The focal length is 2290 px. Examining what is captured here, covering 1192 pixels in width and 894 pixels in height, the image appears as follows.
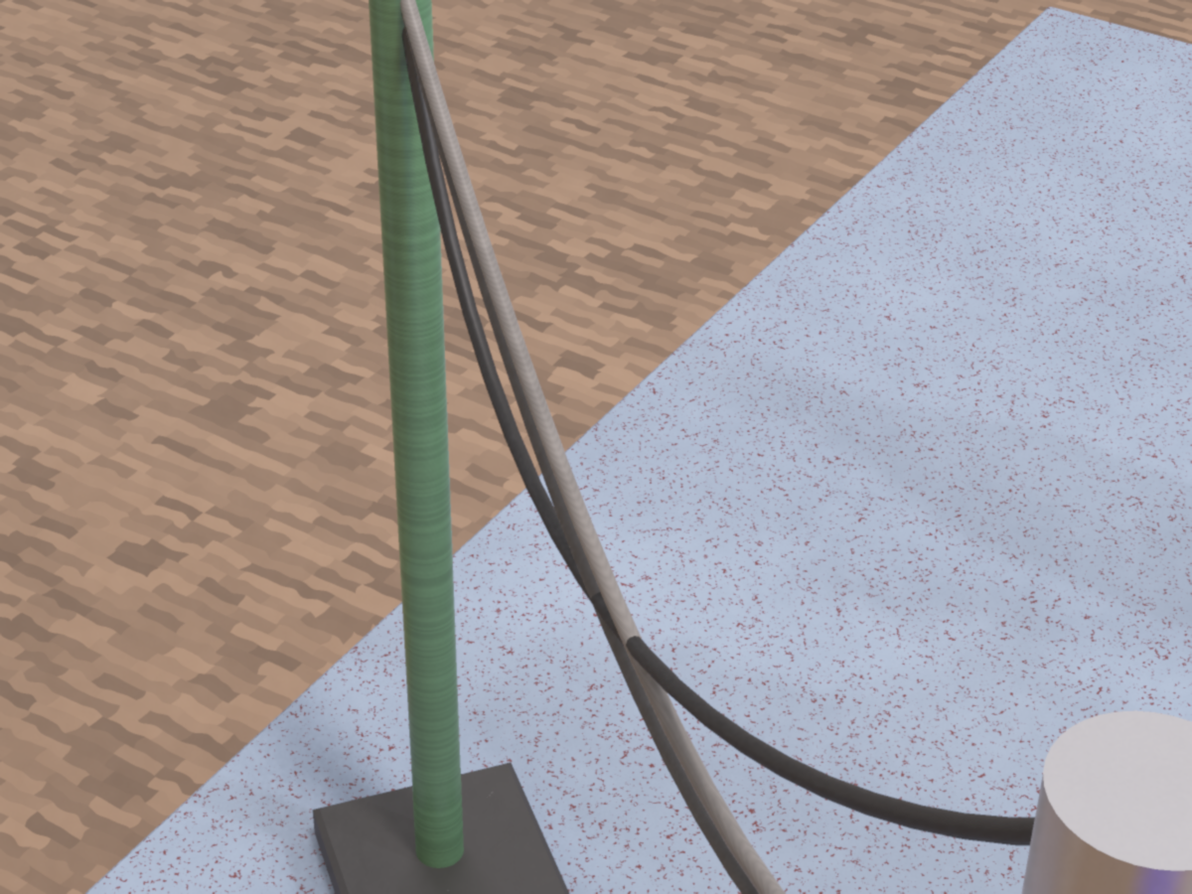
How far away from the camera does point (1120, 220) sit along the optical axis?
1065mm

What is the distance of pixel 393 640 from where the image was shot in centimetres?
82.7

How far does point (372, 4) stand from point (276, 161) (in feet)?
8.024

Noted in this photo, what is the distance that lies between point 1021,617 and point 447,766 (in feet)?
0.824

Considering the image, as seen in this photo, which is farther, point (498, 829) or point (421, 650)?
point (498, 829)

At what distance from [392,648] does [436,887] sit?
13.0 centimetres

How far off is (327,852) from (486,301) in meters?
0.271

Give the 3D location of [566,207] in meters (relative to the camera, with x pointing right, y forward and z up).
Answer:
(-0.037, 2.865, 0.301)

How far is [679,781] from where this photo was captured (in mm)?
443

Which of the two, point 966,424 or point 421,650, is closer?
point 421,650

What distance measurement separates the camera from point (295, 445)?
2.464 meters

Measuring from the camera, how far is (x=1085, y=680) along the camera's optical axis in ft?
2.667

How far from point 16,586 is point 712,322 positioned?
4.721 feet

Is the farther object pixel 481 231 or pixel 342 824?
pixel 342 824

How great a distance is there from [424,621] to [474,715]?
145 millimetres

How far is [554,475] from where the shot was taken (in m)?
0.488

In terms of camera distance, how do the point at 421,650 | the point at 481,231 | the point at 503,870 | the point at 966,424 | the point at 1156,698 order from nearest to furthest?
the point at 481,231 → the point at 421,650 → the point at 503,870 → the point at 1156,698 → the point at 966,424

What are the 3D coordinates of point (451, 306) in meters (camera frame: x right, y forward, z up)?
(-0.170, 2.683, 0.165)

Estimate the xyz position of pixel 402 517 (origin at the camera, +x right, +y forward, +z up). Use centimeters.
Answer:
(-5.4, 63.7, -2.0)

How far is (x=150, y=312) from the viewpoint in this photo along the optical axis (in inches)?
105.02

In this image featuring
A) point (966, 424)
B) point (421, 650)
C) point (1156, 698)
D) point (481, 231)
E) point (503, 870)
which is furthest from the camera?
point (966, 424)

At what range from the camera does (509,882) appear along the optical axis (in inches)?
28.14

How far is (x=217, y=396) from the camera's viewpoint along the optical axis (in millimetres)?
2534
